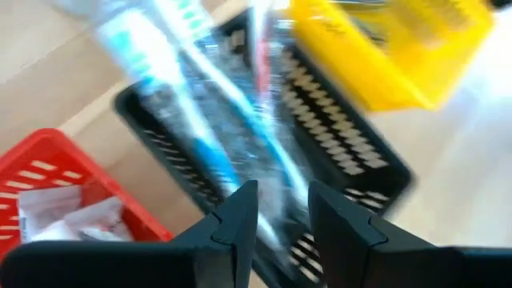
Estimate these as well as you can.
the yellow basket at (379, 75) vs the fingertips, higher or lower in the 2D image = Higher
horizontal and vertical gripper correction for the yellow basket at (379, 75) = Right 3 inches, then up 2 inches
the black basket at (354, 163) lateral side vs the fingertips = Right
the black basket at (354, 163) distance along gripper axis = 3 inches
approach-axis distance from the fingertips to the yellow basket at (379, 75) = 4 inches
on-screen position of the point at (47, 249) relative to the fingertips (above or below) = Below
